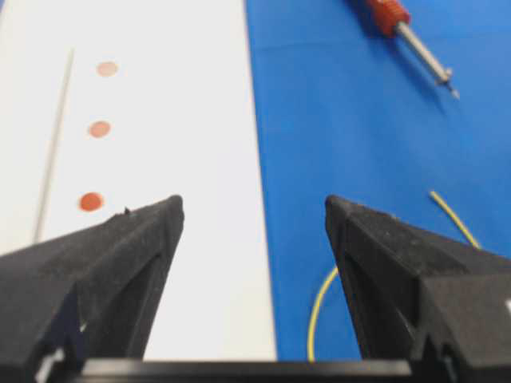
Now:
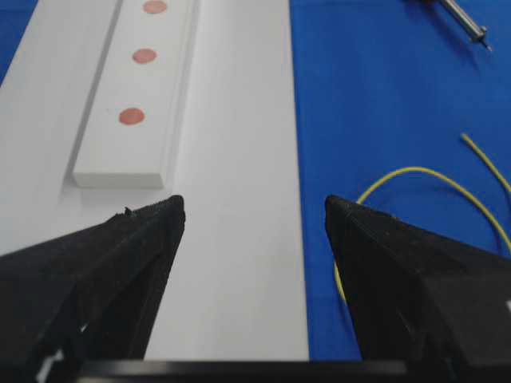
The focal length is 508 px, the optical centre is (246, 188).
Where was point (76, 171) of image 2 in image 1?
hidden
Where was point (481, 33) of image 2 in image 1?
[445, 76]
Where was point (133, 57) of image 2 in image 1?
[88, 131]
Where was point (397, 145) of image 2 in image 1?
hidden
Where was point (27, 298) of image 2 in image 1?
on the gripper
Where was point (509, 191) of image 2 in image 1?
hidden
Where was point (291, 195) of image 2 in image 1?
[260, 273]
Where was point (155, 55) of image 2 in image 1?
[109, 127]
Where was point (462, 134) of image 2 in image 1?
[431, 192]
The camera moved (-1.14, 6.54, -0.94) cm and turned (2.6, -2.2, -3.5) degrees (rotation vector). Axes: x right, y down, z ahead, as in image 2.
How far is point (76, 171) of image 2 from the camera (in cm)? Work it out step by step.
Match in image 1: hidden, so can't triangulate
Depth ≈ 31.5 cm
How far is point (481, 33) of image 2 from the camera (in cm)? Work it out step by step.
Match in image 1: (445, 76)
Lens distortion: small
With the camera's turn undone = (445, 76) rotated by (-2.6, 2.2, 3.5) degrees = (472, 111)
Parallax in y = 111 − 33 = 78 px
Pixels from centre = 111 − 188 = -77 px
Depth = (focal length × move down − pixels from centre × move ahead) / parallax = (508 × 6.54 − (-77) × (-0.94)) / 78 = (3322.32 − 72.38) / 78 = 3249.94 / 78 = 41.7 cm
